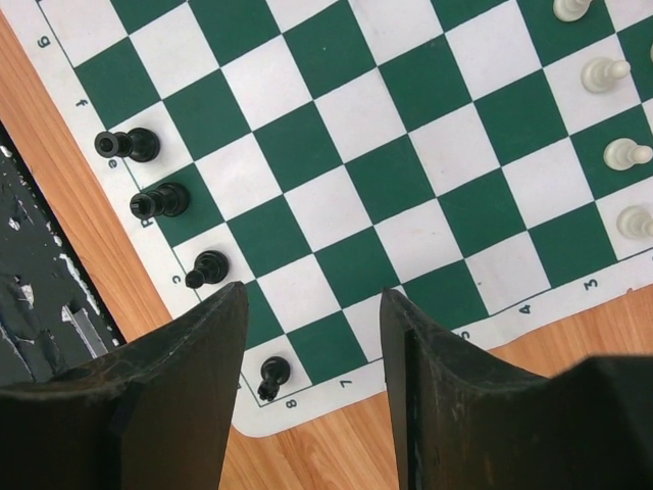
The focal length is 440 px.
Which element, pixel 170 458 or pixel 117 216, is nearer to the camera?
pixel 170 458

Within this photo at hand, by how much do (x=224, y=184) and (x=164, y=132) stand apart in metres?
0.04

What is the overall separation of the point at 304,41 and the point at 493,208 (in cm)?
13.2

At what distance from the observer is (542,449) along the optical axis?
0.135 ft

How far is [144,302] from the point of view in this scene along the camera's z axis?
265 millimetres

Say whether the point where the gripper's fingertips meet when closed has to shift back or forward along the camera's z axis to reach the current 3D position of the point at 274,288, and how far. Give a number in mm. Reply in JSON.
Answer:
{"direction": "forward", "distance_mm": 105}

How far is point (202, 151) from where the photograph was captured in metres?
0.24

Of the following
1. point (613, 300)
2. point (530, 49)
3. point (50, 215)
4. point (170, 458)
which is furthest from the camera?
point (50, 215)

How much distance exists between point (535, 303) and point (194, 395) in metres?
0.21

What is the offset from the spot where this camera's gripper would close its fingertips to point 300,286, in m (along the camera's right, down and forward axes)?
(-0.010, 0.007, 0.103)

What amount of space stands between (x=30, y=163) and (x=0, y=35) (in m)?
0.07

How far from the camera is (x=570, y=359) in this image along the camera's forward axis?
249 millimetres

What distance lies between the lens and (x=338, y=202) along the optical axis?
0.789 feet

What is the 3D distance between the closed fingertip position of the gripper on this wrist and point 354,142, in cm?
11.2

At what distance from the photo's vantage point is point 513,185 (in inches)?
9.06

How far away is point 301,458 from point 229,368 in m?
0.19

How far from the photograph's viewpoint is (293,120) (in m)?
0.23

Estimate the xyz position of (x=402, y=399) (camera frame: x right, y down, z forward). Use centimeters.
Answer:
(1.7, 3.4, 9.6)

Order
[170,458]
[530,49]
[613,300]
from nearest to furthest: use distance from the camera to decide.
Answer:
1. [170,458]
2. [530,49]
3. [613,300]

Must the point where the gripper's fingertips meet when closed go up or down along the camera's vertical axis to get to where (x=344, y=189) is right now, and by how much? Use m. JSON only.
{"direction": "up", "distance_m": 0.047}

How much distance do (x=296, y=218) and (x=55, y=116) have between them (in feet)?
0.49

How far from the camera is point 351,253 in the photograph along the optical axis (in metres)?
0.25

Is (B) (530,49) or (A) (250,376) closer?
(B) (530,49)

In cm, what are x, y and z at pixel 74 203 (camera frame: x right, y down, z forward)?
(-14.7, -2.4, 25.6)

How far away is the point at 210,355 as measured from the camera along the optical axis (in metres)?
0.10

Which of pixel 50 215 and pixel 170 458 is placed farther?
pixel 50 215

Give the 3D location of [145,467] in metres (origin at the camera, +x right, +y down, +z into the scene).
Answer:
(-0.028, 0.035, 0.068)
